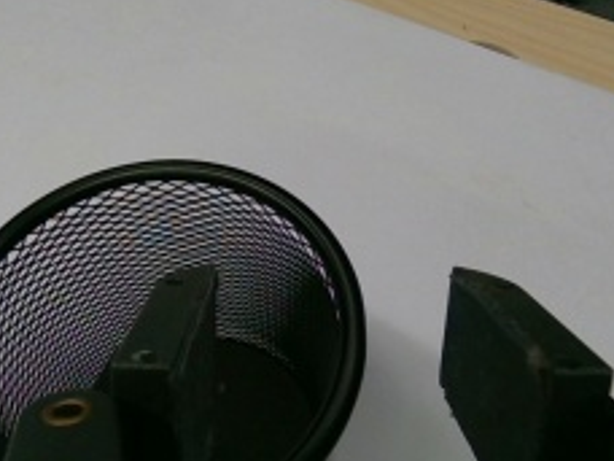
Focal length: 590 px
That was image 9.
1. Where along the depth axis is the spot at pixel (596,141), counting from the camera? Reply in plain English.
28.8 cm or so.
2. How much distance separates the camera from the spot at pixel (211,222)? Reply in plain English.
About 15.5 cm from the camera.
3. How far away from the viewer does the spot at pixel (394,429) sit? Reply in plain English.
20.4 cm, roughly.
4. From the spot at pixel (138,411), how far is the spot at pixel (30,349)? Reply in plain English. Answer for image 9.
They're about 9.2 cm apart.
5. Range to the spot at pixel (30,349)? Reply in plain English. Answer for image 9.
That's 14.5 cm.
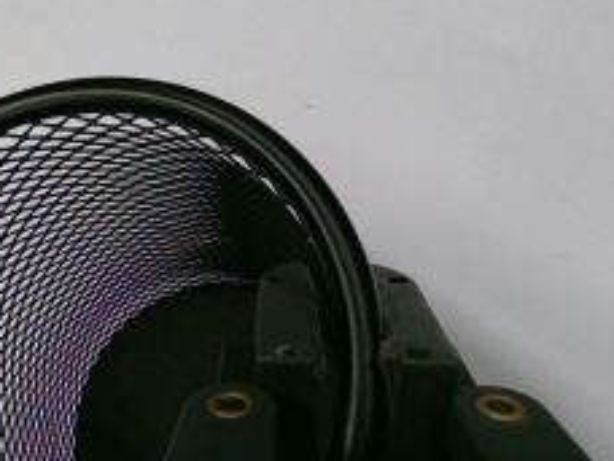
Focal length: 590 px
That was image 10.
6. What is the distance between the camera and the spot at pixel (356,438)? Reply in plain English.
The camera is 7.7 cm from the spot at pixel (356,438).
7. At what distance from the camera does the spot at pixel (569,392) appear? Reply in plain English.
Close to 18.0 cm.
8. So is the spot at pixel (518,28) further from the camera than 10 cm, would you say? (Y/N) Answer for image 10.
Y.
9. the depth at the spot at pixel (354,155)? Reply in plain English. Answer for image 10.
The spot at pixel (354,155) sits about 22.2 cm away.
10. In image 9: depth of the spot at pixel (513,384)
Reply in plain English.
Looks like 8.0 cm.
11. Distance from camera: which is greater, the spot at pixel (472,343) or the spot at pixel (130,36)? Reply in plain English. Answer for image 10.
The spot at pixel (130,36) is the more distant one.
